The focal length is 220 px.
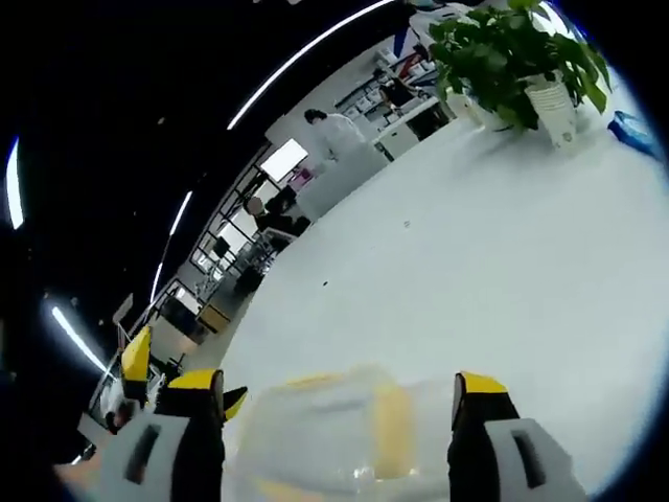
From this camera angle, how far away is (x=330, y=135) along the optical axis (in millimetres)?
1918

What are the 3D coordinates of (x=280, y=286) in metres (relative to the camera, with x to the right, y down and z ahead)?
(-0.189, 0.059, 0.730)

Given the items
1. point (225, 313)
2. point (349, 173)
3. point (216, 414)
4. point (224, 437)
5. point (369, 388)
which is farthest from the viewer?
point (225, 313)

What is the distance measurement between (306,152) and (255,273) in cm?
329.7

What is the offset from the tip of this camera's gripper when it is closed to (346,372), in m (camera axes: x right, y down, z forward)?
(0.001, 0.074, 0.124)

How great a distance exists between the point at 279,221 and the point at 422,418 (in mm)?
2181

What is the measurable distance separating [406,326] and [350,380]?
0.091 metres

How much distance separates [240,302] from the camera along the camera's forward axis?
4.940 meters

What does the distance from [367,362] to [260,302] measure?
0.615 m

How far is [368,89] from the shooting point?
132.32 inches

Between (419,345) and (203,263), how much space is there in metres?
6.369

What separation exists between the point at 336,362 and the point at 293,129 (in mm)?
5069

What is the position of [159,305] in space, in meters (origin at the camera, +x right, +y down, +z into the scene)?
(-5.096, 1.070, 4.784)

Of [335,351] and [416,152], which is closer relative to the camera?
[335,351]

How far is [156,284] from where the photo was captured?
15.926 feet

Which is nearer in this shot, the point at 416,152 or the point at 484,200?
the point at 484,200

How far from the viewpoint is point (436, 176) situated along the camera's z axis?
0.450 m

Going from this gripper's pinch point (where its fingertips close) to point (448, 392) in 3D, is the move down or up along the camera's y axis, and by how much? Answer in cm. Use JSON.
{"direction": "down", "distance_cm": 4.9}

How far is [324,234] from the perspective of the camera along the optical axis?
780 millimetres

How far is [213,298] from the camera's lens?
14.750 ft

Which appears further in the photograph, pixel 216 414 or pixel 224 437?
pixel 224 437

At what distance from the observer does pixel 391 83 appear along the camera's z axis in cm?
262.9

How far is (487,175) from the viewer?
302 mm

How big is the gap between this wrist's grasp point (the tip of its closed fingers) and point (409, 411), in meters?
0.097

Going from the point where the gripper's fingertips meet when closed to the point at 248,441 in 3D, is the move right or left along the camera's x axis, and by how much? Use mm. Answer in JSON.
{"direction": "left", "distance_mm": 156}

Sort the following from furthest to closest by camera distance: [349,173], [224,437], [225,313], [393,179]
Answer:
[225,313] > [349,173] > [393,179] > [224,437]

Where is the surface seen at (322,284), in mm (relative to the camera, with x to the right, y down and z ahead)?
(-31, 36, 485)
